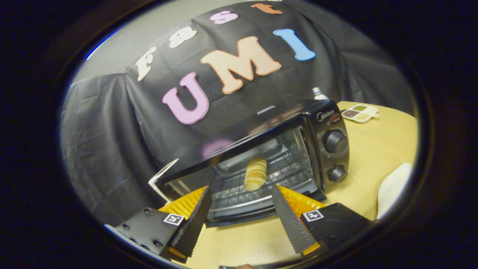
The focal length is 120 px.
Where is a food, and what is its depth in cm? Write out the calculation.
Location: (256, 175)
Opposite edges: (245, 174), (266, 175)
Size in the image = sqrt((266 - 245)**2 + (175 - 174)**2) = 21 px
True size ~ 4.2 cm
Distance = focal length * true size / size in the image = 120 * 4.2 / 21 = 24.0 cm
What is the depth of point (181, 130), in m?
0.71
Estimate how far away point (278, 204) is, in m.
0.11
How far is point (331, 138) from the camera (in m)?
0.13
